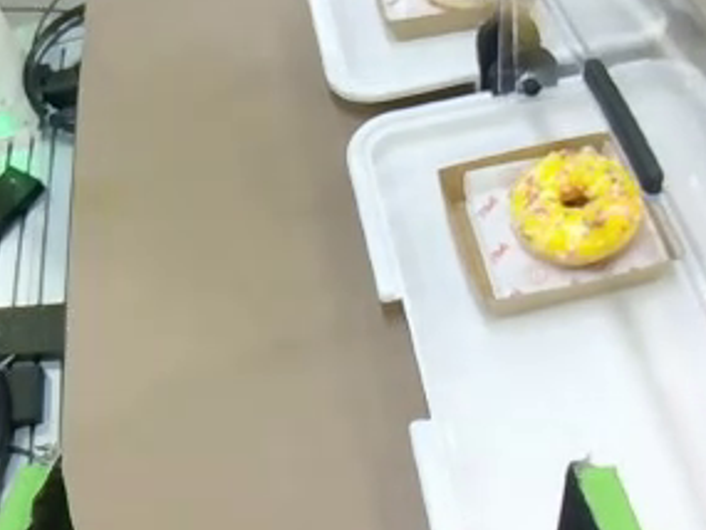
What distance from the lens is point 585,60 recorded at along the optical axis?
476mm

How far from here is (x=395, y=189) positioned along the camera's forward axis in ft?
2.27

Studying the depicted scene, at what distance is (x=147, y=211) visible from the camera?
73.4 cm

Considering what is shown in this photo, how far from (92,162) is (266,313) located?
25.1cm

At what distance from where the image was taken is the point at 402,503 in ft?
1.79

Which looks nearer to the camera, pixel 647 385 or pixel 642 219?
pixel 647 385

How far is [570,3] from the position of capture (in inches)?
21.27

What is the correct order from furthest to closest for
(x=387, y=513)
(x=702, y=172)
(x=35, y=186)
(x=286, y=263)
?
(x=35, y=186)
(x=286, y=263)
(x=387, y=513)
(x=702, y=172)

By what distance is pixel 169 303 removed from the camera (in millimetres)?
668

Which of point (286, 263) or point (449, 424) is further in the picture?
point (286, 263)

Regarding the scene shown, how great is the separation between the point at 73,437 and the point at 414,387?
242mm

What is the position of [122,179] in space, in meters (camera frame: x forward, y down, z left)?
(0.761, -0.074, 0.200)

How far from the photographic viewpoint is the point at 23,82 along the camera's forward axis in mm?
1071

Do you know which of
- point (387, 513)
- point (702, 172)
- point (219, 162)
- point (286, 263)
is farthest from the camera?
point (219, 162)

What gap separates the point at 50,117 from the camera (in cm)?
104.2

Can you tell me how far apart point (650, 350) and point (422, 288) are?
165 mm

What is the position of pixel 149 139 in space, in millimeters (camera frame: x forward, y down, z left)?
(790, -113, 182)

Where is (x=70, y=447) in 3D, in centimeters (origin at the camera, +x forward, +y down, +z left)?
(60.1, 12.9, 19.7)

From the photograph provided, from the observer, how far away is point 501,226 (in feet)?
2.16

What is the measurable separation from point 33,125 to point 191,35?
29.2 cm

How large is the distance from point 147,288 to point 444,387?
9.75 inches

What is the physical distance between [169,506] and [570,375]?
0.904 ft

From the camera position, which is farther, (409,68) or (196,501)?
(409,68)
